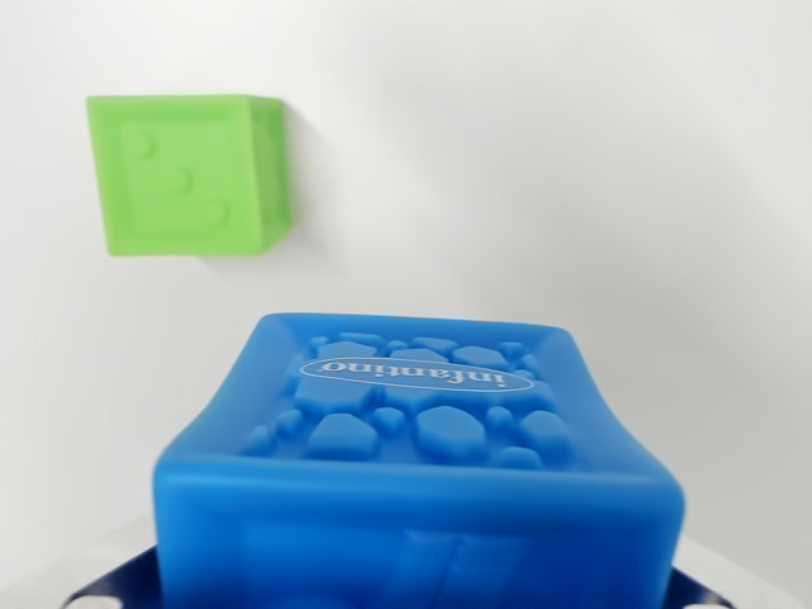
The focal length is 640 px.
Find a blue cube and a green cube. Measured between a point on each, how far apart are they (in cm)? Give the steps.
Blue cube: at (470, 494), depth ≈ 6.9 cm
Green cube: at (190, 165), depth ≈ 21.9 cm
Offset across the image ≈ 10.7 cm
Depth offset = 21.9 - 6.9 = 15.0 cm
Distance = sqrt(offset across the image^2 + depth offset^2) = sqrt(10.7^2 + 15.0^2) = 18.4 cm
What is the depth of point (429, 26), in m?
0.254
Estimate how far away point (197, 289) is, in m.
0.282
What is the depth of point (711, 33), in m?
0.255
